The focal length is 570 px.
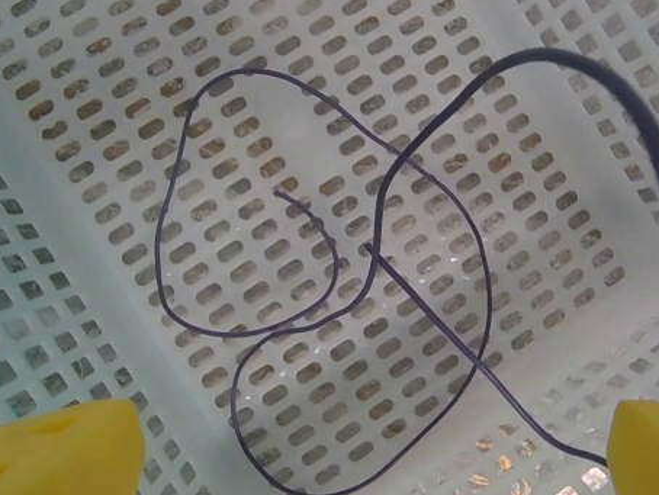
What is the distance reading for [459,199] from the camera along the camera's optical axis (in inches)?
8.96

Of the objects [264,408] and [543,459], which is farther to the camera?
[264,408]

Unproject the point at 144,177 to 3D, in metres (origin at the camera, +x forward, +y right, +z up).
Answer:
(0.225, -0.072, 0.027)

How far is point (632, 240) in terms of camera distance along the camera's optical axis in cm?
22.7

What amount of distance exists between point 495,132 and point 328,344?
10.9 cm

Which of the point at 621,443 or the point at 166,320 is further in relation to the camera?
the point at 166,320

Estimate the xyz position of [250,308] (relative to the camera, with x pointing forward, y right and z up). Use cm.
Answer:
(22.7, -3.1, -2.4)

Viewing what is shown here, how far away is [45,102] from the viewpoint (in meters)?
0.23

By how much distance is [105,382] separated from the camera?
0.666 ft

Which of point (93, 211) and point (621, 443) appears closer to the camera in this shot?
point (621, 443)

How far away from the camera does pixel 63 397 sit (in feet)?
0.60

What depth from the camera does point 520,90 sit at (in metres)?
0.23

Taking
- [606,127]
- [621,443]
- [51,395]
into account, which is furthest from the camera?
[606,127]

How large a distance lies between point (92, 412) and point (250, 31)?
17.7 centimetres

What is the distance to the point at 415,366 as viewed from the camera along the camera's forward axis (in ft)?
0.75

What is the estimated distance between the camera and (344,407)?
22.9 centimetres

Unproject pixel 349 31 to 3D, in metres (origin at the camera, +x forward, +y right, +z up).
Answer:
(0.225, 0.008, 0.087)

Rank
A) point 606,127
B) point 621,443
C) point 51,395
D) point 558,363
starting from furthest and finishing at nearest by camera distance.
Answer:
1. point 558,363
2. point 606,127
3. point 51,395
4. point 621,443

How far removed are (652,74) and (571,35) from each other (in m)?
0.03

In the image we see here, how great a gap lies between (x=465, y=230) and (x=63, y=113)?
6.48 inches

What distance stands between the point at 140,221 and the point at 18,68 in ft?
0.25

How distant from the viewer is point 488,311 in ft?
0.75

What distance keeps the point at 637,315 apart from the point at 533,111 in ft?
0.32
